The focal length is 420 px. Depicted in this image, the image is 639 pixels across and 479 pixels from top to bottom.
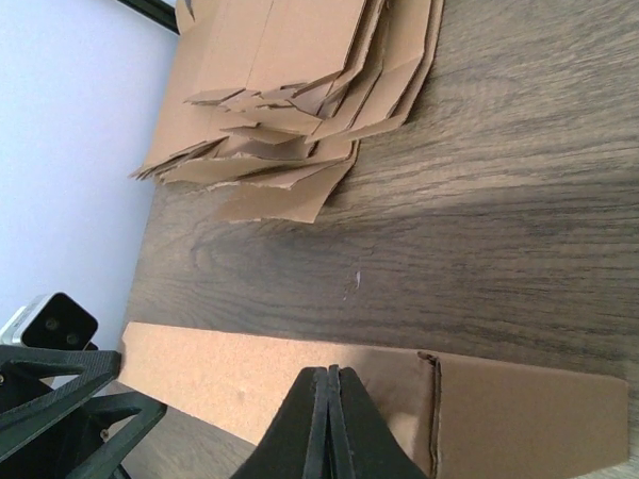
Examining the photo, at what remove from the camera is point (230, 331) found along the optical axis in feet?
1.32

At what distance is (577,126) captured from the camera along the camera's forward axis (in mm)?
202

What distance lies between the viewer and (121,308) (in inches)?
28.25

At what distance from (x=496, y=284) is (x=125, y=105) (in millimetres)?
722

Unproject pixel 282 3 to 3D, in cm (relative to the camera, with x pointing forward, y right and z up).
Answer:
(43.7, -3.9, 24.9)

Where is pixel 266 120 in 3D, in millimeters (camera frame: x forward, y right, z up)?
(382, -48, 109)

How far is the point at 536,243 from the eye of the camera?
0.20 metres

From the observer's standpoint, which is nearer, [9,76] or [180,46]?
[9,76]

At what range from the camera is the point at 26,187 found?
2.077 feet

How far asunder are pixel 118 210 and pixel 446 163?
62.8 centimetres

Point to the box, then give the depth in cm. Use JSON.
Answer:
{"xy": [514, 423], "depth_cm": 10.6}

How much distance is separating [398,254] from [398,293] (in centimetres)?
2.5

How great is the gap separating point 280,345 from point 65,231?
2.213 feet

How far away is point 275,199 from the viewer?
0.34 metres

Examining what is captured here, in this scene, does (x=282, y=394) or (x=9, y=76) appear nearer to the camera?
(x=282, y=394)

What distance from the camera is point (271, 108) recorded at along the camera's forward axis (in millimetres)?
336

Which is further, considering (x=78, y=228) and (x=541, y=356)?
(x=78, y=228)

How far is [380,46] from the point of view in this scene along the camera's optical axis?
0.32 meters
